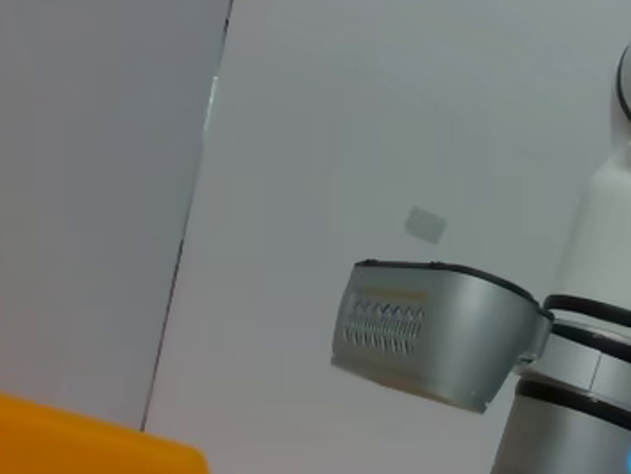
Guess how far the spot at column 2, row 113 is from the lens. About 25.7 inches.
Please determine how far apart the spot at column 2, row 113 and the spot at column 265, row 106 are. About 11.4 inches.
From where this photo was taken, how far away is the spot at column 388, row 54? About 34.4 inches.
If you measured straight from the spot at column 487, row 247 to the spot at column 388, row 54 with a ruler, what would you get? About 6.9 inches.
